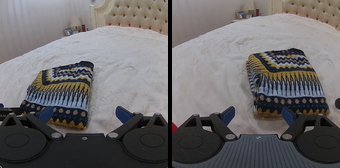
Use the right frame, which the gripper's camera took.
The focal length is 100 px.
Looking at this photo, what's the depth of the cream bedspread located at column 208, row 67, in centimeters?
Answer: 33.6
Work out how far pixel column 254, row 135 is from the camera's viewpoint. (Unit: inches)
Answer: 2.5
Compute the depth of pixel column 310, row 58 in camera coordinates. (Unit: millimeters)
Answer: 346
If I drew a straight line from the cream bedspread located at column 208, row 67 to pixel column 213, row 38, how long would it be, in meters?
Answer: 0.316
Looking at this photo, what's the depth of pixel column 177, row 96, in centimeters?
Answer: 25.3
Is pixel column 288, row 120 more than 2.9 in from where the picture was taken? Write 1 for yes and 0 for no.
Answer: 1
